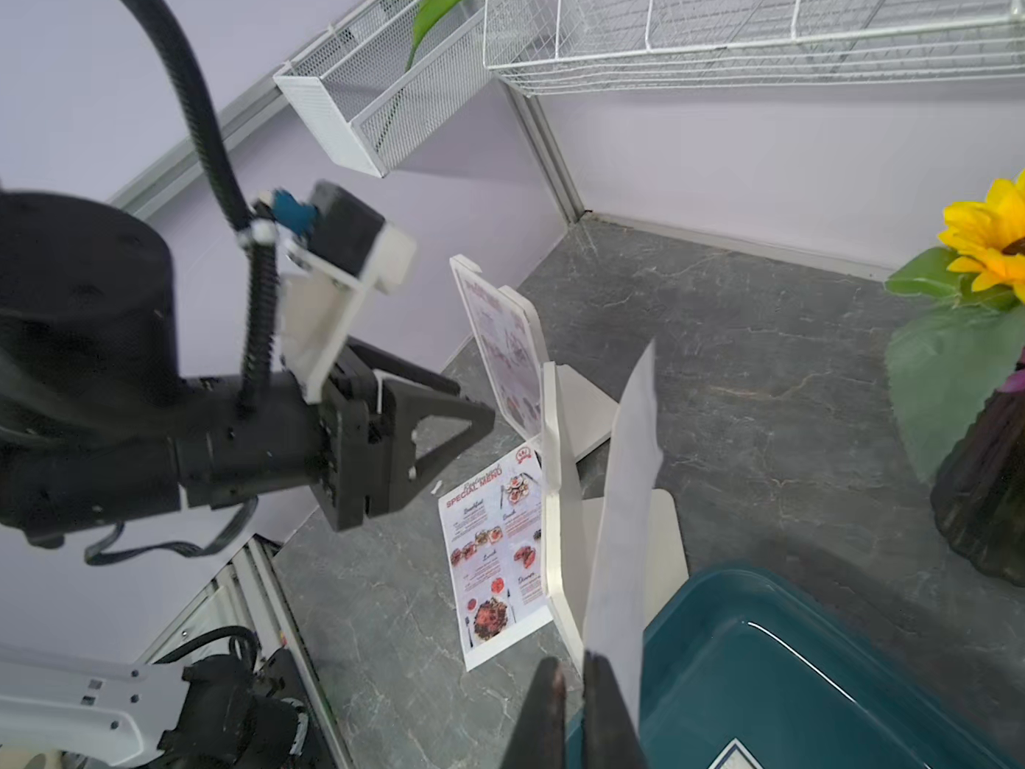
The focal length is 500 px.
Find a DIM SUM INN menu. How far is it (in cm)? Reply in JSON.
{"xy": [492, 510], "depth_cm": 58.8}
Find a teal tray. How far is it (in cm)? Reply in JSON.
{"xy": [757, 672], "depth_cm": 38.3}
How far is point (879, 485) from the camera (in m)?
0.43
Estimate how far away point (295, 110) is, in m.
0.59
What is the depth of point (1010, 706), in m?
0.32
